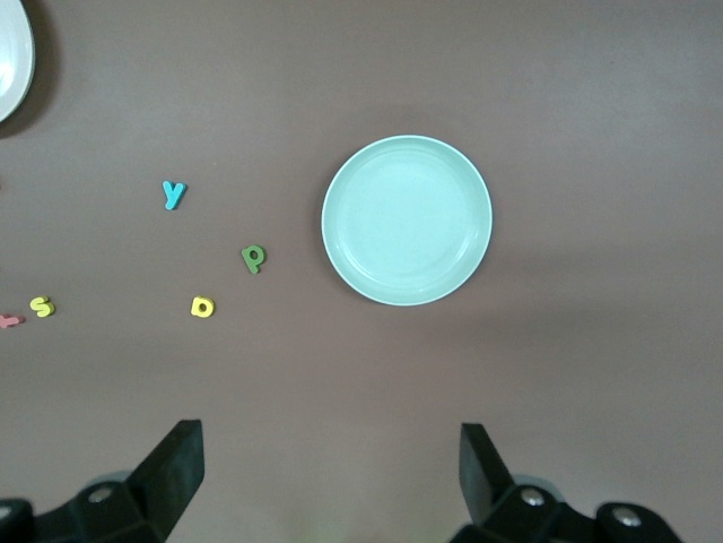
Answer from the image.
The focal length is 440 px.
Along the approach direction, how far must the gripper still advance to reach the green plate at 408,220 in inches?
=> Close to 14.8 inches.
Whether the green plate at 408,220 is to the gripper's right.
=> yes
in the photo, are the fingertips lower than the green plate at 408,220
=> Yes.
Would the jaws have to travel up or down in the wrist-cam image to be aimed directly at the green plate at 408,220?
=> The gripper should go up.
